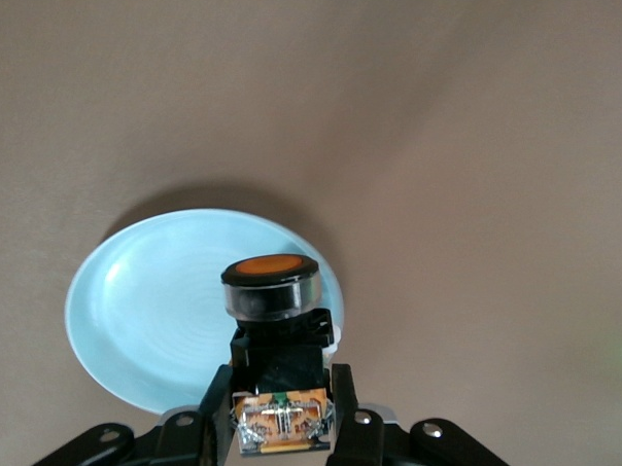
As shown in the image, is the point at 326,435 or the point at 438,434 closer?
the point at 438,434

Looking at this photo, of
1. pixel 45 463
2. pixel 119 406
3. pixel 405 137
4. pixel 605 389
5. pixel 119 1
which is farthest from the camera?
pixel 605 389

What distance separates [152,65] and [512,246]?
27.7cm

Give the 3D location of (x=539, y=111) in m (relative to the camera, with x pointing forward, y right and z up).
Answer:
(0.259, 0.149, 0.079)

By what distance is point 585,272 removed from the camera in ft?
1.083

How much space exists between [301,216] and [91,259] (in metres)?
0.134

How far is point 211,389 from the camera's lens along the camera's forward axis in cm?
14.0

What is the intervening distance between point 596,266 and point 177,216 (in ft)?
1.092

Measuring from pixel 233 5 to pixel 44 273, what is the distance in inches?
8.11

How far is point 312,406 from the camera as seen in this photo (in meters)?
0.134

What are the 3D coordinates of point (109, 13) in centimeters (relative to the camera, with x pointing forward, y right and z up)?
(20.2, -10.2, 11.2)

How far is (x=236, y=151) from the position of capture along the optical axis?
0.243 metres

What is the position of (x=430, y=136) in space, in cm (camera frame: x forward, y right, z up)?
(25.7, 7.7, 6.2)

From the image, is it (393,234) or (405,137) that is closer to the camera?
(405,137)

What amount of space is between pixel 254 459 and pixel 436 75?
366 millimetres

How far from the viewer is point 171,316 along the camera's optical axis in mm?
290

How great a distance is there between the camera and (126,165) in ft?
0.778

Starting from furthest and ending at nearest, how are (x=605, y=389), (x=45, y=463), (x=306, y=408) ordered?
(x=605, y=389), (x=306, y=408), (x=45, y=463)

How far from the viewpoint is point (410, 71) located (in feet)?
0.775

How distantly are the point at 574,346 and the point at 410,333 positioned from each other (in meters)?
0.170

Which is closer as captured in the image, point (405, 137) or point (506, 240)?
point (405, 137)

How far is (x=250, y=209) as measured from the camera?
262mm

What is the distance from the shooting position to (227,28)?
0.212 meters
